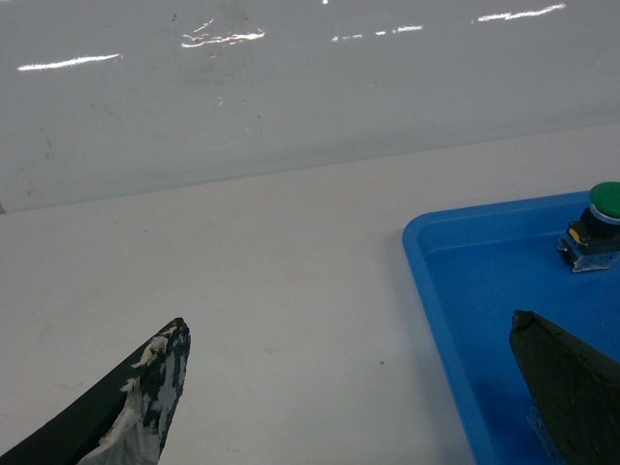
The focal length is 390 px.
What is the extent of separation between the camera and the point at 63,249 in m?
0.430

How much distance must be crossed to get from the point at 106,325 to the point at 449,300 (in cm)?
30.5

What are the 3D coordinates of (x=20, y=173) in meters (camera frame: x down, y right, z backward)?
(-0.086, -0.365, -0.475)

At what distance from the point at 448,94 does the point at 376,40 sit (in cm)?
11.1

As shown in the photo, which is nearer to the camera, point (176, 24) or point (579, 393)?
point (579, 393)

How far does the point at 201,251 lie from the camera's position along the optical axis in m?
0.407

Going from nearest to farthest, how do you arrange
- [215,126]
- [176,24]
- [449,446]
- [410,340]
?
1. [449,446]
2. [410,340]
3. [176,24]
4. [215,126]

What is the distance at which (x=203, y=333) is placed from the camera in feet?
1.104

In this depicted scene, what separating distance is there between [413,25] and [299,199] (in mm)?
232

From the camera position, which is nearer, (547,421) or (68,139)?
(547,421)

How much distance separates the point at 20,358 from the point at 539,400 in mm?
400

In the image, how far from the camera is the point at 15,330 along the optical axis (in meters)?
0.357

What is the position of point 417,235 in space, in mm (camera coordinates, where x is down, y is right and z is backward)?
(-7, 86, -347)

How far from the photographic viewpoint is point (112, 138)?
467 millimetres

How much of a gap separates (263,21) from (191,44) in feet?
0.270

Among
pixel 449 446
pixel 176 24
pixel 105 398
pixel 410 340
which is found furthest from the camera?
pixel 176 24

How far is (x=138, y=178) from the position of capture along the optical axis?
19.54 inches

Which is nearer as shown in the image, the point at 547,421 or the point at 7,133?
the point at 547,421

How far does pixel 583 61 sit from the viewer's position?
474 millimetres

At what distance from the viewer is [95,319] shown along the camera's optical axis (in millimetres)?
359

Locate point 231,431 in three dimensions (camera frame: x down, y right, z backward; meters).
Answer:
(0.133, -0.063, -0.278)

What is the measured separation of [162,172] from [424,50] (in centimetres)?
35.1

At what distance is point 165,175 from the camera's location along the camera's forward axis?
0.499 meters
